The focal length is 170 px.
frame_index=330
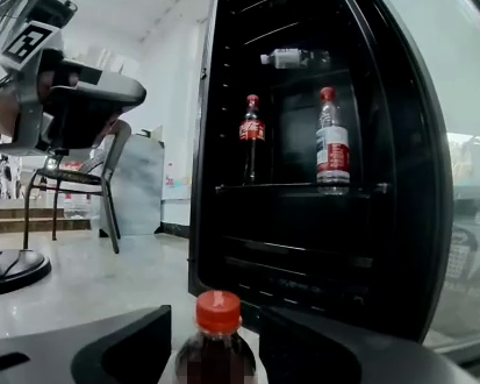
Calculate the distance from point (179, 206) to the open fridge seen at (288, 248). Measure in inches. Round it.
48 inches

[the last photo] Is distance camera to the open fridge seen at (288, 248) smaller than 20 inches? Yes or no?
Yes

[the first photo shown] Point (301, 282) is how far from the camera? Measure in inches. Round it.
11 inches

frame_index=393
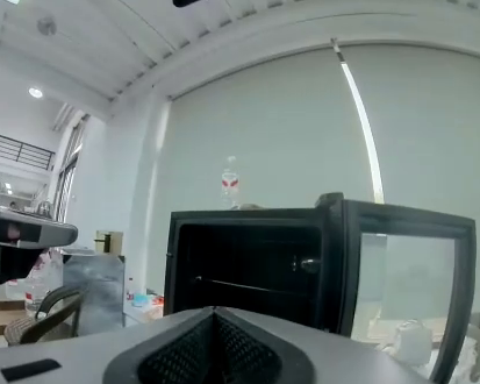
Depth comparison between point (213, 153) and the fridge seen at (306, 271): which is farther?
Point (213, 153)

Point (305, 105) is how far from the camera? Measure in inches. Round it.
49 inches

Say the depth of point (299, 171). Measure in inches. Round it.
44 inches

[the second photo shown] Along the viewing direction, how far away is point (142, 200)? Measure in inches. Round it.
60 inches

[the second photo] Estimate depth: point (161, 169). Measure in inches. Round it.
67 inches

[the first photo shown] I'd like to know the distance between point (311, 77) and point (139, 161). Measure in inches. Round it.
52 inches

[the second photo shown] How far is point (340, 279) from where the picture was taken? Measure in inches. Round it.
9 inches

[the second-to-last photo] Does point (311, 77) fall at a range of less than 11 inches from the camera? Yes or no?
No

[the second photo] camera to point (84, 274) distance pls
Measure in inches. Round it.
35 inches

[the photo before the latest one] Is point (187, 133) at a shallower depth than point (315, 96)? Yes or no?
No

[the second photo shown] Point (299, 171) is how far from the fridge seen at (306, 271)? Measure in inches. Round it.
34 inches

